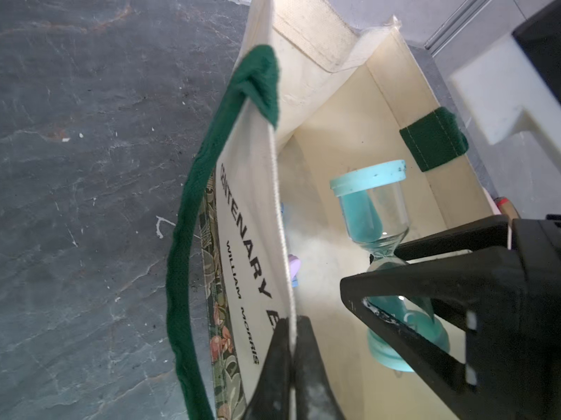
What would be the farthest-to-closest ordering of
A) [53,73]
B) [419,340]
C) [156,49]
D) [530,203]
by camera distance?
1. [530,203]
2. [156,49]
3. [53,73]
4. [419,340]

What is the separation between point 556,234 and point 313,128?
195mm

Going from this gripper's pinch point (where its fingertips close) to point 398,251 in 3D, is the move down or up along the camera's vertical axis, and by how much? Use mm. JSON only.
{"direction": "up", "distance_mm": 25}

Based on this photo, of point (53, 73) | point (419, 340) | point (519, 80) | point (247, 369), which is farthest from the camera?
point (53, 73)

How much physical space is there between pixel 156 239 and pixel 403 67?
0.285 meters

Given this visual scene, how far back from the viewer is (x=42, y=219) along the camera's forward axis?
24.7cm

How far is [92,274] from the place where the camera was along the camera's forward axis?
24.9 cm

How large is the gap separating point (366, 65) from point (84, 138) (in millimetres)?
306

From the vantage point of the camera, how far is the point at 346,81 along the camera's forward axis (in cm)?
19.5

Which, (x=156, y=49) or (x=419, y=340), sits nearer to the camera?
(x=419, y=340)

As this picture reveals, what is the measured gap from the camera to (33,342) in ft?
0.732

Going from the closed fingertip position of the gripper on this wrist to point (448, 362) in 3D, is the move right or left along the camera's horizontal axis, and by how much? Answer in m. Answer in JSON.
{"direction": "right", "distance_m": 0.064}

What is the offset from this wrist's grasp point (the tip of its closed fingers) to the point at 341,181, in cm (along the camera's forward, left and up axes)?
(3.4, -2.8, 6.3)

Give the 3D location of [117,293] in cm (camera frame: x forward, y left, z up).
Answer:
(25.2, 16.4, -7.9)

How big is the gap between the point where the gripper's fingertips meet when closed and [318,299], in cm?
17.6

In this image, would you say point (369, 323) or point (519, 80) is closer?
point (519, 80)

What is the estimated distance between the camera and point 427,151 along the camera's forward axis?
18.0 centimetres

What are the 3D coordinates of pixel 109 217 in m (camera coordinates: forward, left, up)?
(0.267, 0.182, -0.007)

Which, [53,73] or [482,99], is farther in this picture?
[53,73]

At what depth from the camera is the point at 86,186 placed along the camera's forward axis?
0.267m

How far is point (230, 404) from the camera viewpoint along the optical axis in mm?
226

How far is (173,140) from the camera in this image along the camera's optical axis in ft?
1.027

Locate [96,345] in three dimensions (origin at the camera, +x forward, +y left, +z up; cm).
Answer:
(23.6, 17.2, -11.9)

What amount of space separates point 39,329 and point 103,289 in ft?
0.167

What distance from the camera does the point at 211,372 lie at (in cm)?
24.6

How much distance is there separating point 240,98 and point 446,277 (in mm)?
99

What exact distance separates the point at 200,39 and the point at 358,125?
318mm
